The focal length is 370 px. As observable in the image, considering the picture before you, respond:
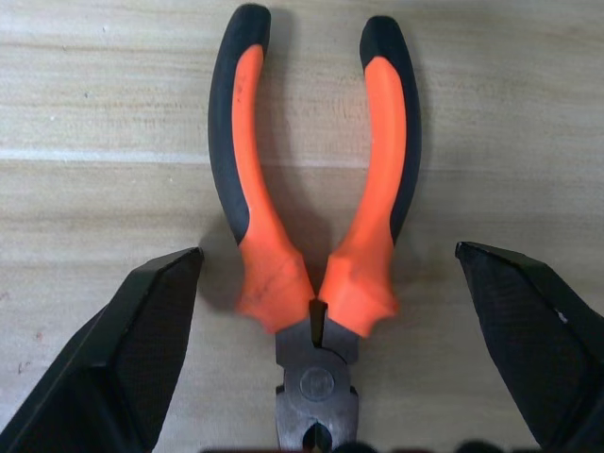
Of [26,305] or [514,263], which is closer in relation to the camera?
[514,263]

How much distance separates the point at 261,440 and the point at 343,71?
11.4cm

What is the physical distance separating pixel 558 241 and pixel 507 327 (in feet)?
0.187

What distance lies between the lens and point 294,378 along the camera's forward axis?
0.093 metres

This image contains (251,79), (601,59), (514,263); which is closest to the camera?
(514,263)

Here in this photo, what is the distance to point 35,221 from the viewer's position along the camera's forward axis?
10.5cm

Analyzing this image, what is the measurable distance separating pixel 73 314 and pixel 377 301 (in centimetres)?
8.5

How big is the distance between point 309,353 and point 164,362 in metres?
0.035

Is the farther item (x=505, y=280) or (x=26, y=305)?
(x=26, y=305)

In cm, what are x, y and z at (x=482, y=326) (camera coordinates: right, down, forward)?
(4.6, 2.5, 9.1)

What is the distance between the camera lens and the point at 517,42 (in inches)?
4.87

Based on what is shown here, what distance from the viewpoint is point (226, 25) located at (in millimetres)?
114

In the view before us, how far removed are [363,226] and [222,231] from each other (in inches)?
1.61

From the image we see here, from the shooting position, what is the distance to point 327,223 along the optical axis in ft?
0.366

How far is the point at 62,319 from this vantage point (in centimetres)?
10.4

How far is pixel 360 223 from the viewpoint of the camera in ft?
0.333

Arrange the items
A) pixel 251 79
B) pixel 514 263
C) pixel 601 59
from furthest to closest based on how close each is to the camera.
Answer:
pixel 601 59, pixel 251 79, pixel 514 263

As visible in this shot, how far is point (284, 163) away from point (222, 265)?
0.116 ft

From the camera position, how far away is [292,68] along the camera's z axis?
0.115 metres

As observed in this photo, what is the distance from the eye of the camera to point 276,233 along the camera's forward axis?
0.096m

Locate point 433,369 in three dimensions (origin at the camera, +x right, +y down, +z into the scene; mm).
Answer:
(40, 42, 107)

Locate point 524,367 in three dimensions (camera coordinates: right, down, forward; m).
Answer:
(0.047, 0.029, 0.075)
